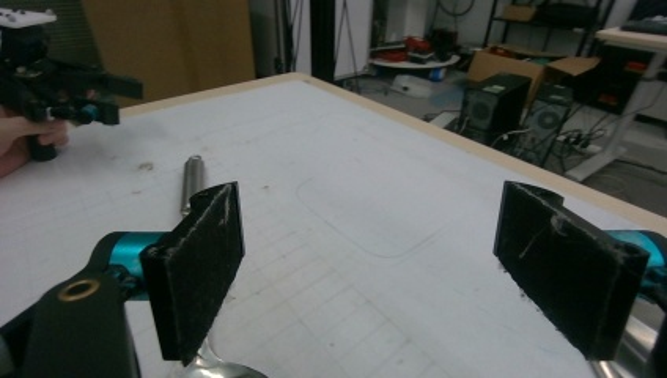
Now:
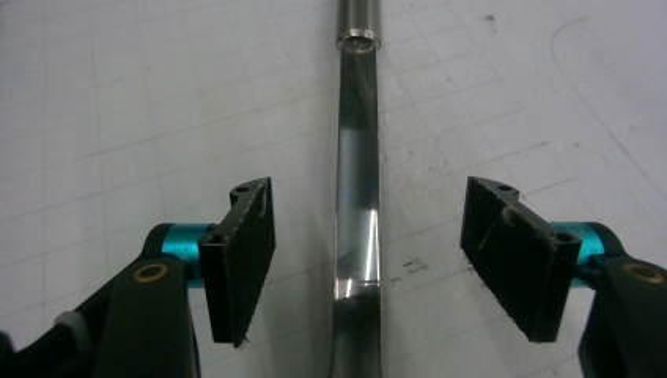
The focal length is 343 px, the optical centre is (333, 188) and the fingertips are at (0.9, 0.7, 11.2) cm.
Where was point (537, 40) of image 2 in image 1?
[290, 191]
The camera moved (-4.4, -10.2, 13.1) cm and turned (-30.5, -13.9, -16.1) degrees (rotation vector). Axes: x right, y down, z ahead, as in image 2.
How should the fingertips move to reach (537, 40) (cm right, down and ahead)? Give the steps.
Match in image 1: (290, 191)
Lens distortion: small
Without the rotation = (290, 191) rotated by (30.5, 13.9, 16.1) degrees = (405, -10)
Parallax in x = 405 − 537 = -132 px
Pixels from centre = 405 − 333 = 72 px
Depth = (focal length × move right − pixels from centre × move ahead) ÷ parallax = (343 × (-4.4) − 72 × 13.1) ÷ (-132) = (-1509.2 − 943.2) ÷ (-132) = -2452.4 ÷ (-132) = 18.6 cm
Right of the camera ≈ 11.2 cm
Down from the camera ≈ -8.1 cm
From the fingertips = (right, down, depth) − fingertips = (11.2, -8.1, 18.6) − (0.9, 0.7, 11.2) = (10.3, -8.8, 7.4) cm
Between the fingers? no
